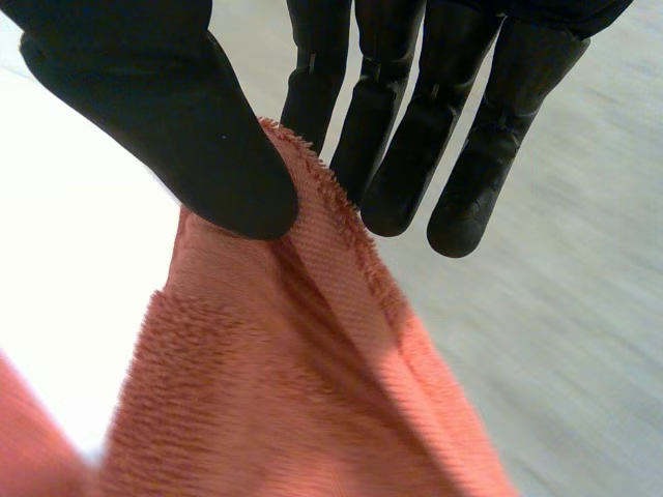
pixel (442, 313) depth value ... 55.0 cm.
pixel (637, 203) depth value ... 48.1 cm.
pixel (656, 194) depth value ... 47.6 cm.
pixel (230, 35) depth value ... 72.4 cm.
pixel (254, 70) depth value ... 69.8 cm.
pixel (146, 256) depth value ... 49.9 cm.
